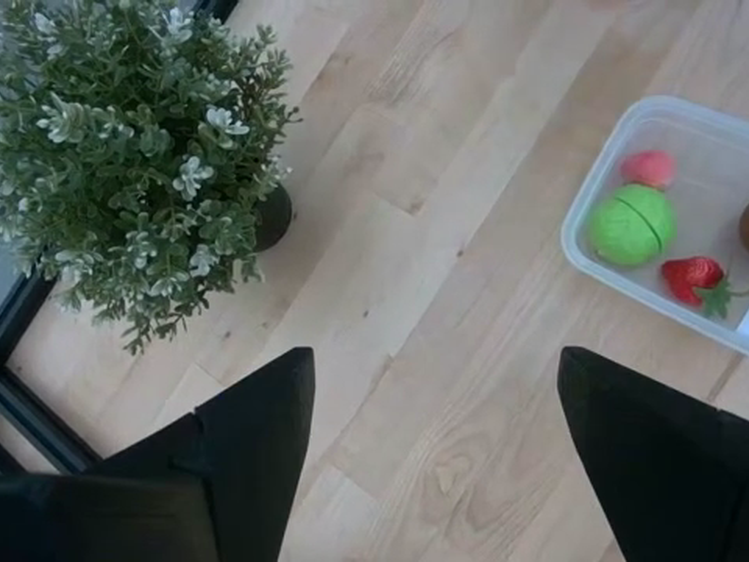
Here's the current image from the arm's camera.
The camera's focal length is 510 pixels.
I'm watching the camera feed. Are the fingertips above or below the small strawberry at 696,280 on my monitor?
below
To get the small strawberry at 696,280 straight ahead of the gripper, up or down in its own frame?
down
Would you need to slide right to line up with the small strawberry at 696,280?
yes
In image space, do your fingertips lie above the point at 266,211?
no
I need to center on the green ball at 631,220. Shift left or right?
right
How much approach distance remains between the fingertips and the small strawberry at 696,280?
20.2cm
